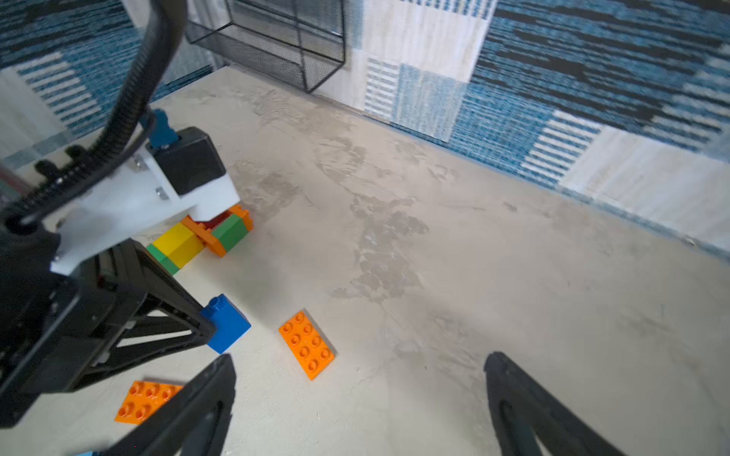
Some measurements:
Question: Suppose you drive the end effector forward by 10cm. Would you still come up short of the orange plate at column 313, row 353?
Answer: yes

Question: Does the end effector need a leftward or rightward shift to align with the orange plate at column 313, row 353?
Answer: With respect to the fingers, the orange plate at column 313, row 353 is located on the left.

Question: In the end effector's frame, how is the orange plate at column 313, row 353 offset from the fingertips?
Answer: Using the gripper's own axes, the move from the fingertips to the orange plate at column 313, row 353 is 5.4cm left, 15.6cm down and 13.1cm forward.

